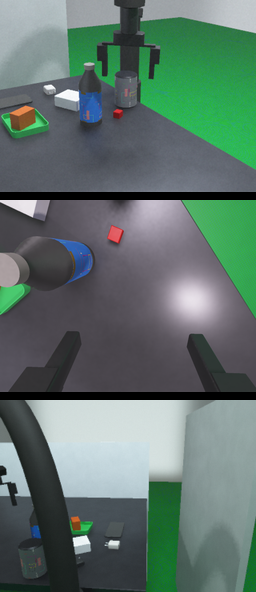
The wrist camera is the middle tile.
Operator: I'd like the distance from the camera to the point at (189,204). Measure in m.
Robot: 0.874 m.
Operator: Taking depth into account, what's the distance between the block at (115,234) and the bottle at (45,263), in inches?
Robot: 5.8 in.
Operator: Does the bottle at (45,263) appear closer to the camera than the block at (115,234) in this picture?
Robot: Yes.
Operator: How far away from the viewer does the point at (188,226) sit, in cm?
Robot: 28.0 cm.
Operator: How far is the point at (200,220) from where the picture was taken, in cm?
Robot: 89.4 cm.
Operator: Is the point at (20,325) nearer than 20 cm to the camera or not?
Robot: No.
